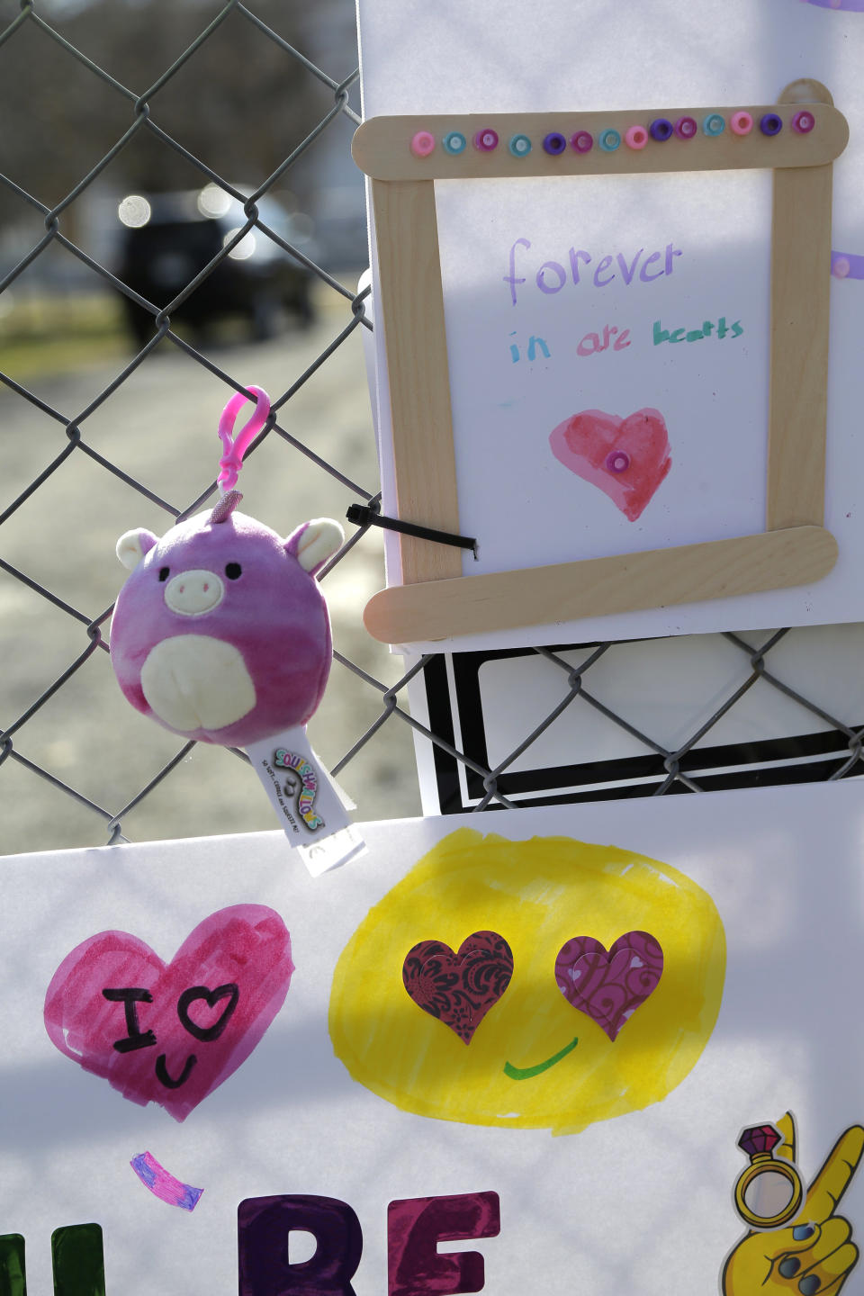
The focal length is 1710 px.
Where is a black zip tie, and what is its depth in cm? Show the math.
Pixel: (407, 527)
Edge pixels: (347, 512), (475, 545)
Size in the image = sqrt((475 - 347)^2 + (545 - 512)^2) = 132 px
Physical size ≈ 4.2 cm
Distance from the camera = focal length * physical size / size in the image = 1710 * 4.2 / 132 = 54.4 cm
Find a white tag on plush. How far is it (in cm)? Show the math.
Pixel: (306, 800)
Edge pixels: (271, 735), (341, 863)
Size in the image = sqrt((341 - 271)^2 + (863 - 735)^2) = 146 px
Physical size ≈ 4.6 cm
Distance from the camera = focal length * physical size / size in the image = 1710 * 4.6 / 146 = 53.9 cm
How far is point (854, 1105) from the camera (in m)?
0.601
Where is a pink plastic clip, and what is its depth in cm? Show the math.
Pixel: (241, 437)
Edge pixels: (220, 494), (254, 388)
Size in the image = sqrt((254 - 220)^2 + (494 - 388)^2) = 111 px
Physical size ≈ 3.4 cm
Distance from the camera = focal length * physical size / size in the image = 1710 * 3.4 / 111 = 52.4 cm
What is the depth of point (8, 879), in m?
0.572
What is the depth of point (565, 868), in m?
0.588
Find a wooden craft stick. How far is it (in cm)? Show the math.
Pixel: (600, 585)
Edge pixels: (367, 620), (833, 550)
Size in the image = sqrt((833 - 367)^2 + (620 - 550)^2) = 471 px
Physical size ≈ 15.2 cm
Distance from the camera = focal length * physical size / size in the image = 1710 * 15.2 / 471 = 55.2 cm
